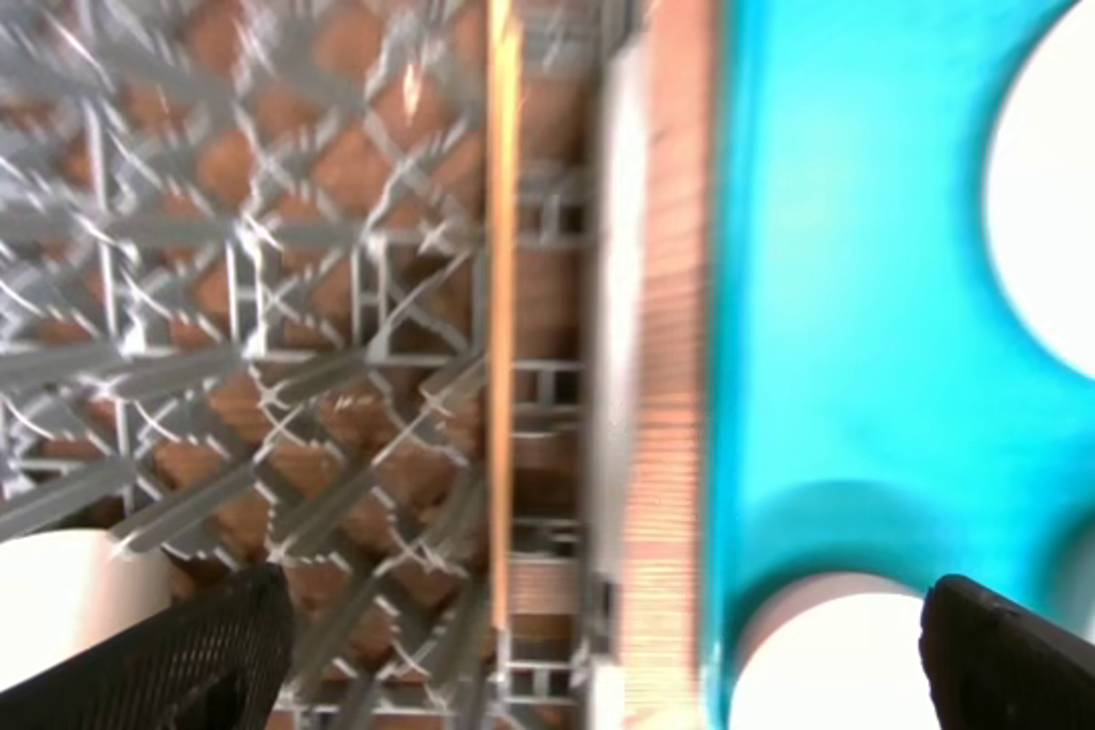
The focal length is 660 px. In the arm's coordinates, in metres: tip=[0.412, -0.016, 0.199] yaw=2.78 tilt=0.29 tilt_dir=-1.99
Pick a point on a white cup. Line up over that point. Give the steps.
White cup: at (55, 589)
Spot straight below the gripper: (600, 423)
Error right in the picture ≈ -0.196 m
Error up in the picture ≈ -0.070 m
Picture right, in the arm's axes = (cos(yaw), sin(yaw)) = (cos(2.78), sin(2.78)) = (-0.935, 0.354)
Picture up, in the arm's axes = (-sin(yaw), cos(yaw)) = (-0.354, -0.935)
Move = error right · picture right + error up · picture up = -0.196 · (-0.935, 0.354) + (-0.070) · (-0.354, -0.935) = (0.208, -0.004) m
Target = tip + move = (0.412, -0.016) + (0.208, -0.004) = (0.620, -0.020) m
Length of the move = √(0.208² + (-0.004)²) = 0.208 m
Lined up before the move (within 0.02 m)? 0.208 ≥ 0.02, so no
